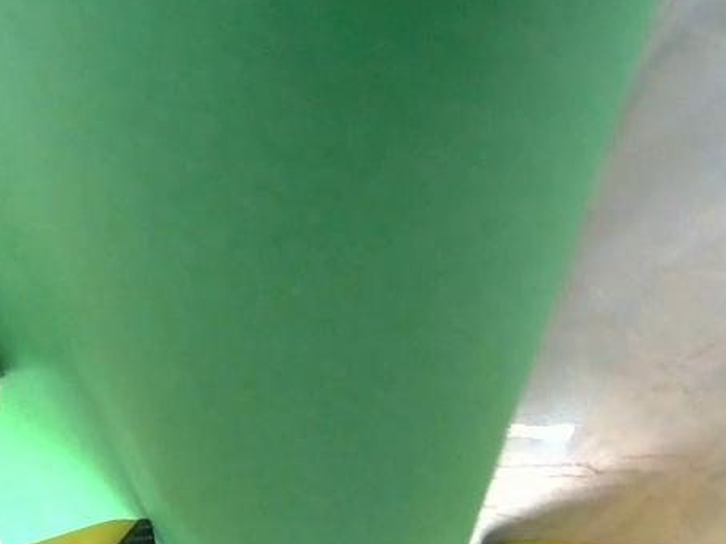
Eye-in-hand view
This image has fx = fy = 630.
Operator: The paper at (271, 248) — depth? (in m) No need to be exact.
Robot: 0.06 metres
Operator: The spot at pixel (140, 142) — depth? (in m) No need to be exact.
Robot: 0.05 metres
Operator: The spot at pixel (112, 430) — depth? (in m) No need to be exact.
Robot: 0.08 metres
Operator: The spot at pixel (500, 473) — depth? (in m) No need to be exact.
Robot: 0.07 metres
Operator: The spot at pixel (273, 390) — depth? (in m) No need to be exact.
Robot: 0.07 metres
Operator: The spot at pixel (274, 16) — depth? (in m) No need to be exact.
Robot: 0.05 metres
